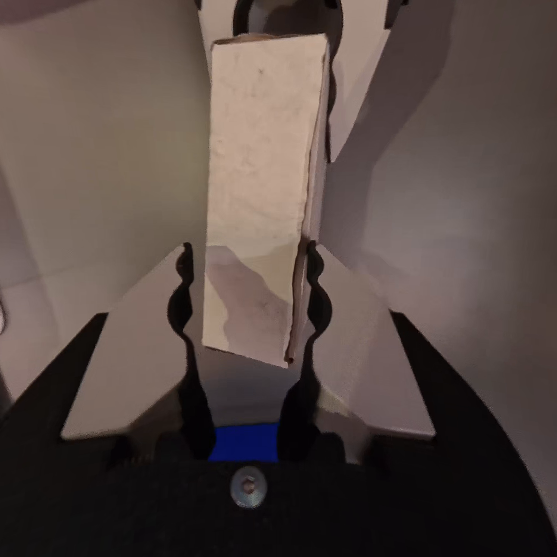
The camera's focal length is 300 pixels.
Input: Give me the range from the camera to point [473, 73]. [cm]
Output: 21.8 centimeters
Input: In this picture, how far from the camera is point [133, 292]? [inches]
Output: 3.8 inches
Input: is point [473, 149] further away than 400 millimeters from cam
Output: No
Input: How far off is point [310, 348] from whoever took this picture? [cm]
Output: 8.4 centimeters
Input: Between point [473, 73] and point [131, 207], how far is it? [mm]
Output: 280 millimeters
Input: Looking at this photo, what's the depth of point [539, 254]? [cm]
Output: 24.1 centimeters
